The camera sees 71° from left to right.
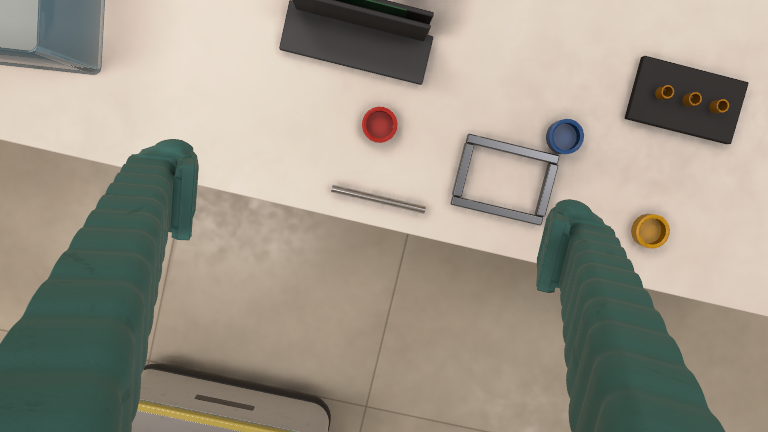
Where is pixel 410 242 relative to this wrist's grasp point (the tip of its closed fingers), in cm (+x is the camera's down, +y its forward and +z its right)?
(7.4, 114.3, 7.8)

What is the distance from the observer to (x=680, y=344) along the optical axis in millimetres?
1503

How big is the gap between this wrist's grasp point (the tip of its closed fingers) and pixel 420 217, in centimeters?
38.5

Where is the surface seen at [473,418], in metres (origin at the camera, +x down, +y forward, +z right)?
(0.566, 1.500, 0.250)

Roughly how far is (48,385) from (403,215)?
0.605 m

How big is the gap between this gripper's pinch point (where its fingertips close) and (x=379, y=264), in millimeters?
1153

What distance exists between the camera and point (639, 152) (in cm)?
68.7

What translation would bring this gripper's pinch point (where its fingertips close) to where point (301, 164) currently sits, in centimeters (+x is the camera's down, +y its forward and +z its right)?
(-6.2, 36.9, -9.7)

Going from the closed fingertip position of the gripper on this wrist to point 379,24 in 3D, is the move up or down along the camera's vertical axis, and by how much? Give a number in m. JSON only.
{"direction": "up", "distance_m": 0.220}

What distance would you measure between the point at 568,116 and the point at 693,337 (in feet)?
3.732

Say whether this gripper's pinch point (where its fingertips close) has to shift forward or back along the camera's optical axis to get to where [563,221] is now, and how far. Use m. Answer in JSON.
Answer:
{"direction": "back", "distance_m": 0.040}

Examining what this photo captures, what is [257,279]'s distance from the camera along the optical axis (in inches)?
56.68

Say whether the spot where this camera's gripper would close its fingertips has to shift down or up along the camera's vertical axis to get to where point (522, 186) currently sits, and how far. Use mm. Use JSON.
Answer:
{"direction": "up", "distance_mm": 35}

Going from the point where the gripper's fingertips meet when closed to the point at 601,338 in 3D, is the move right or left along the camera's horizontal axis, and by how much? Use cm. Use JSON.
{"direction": "right", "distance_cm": 6.4}

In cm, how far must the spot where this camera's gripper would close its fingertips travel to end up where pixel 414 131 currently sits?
38.8

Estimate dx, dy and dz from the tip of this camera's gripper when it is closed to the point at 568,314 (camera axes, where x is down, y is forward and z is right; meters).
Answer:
(0.040, -0.101, 0.076)

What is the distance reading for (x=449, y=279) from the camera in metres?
1.460

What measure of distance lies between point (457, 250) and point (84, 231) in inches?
52.54

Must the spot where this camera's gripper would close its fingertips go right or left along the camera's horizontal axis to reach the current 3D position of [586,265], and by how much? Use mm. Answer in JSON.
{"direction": "right", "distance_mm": 84}

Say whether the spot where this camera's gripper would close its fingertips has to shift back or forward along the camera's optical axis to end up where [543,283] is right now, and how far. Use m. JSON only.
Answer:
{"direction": "back", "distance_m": 0.032}
